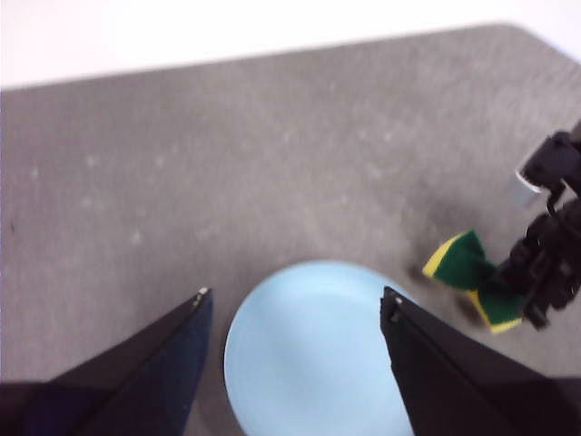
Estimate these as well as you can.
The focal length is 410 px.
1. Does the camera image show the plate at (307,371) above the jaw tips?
No.
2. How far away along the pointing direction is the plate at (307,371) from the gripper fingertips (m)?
0.195 metres in the pointing direction.
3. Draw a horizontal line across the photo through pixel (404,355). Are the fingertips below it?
No.
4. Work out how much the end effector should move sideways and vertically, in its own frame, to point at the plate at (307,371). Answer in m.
Move 0.009 metres to the right and 0.196 metres down.
